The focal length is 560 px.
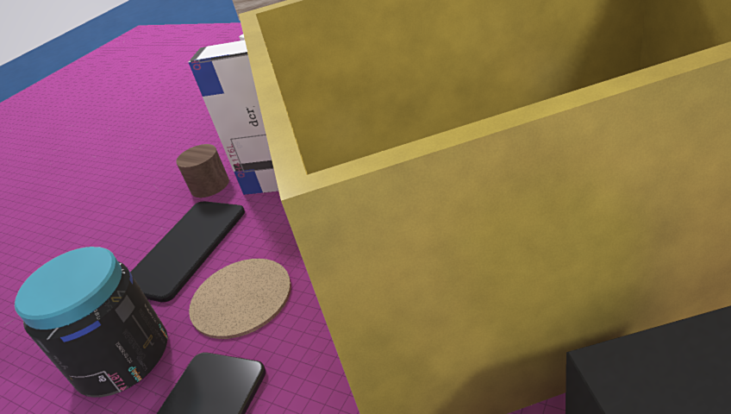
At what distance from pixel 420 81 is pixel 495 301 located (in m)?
0.291

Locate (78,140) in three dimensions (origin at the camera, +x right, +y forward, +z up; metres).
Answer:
(-0.458, 0.896, 0.107)

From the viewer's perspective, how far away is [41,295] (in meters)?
0.425

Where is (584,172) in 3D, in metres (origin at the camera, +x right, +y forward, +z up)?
(0.109, 0.278, 0.017)

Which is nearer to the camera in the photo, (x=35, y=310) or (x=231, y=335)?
(x=35, y=310)

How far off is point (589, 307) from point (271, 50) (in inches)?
13.13

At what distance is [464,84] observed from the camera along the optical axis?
0.559 m

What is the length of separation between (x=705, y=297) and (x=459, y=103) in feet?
0.959

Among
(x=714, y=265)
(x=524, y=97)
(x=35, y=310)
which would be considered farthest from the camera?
(x=524, y=97)

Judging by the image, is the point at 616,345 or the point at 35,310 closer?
the point at 616,345

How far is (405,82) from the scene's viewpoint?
54.3cm

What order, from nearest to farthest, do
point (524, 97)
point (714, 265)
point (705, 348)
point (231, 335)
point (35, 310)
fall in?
point (705, 348) < point (714, 265) < point (35, 310) < point (231, 335) < point (524, 97)

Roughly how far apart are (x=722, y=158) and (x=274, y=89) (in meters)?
0.252

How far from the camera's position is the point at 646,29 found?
570 mm

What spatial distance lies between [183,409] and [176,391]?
20mm

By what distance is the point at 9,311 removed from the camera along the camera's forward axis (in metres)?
0.582

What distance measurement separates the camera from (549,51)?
563 mm

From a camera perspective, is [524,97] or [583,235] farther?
[524,97]

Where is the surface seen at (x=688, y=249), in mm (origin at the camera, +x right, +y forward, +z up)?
(191, 331, -25)

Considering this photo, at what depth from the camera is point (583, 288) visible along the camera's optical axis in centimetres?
32.7

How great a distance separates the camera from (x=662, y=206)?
1.001 feet

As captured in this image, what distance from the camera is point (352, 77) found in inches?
20.73

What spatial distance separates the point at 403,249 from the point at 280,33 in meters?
0.288
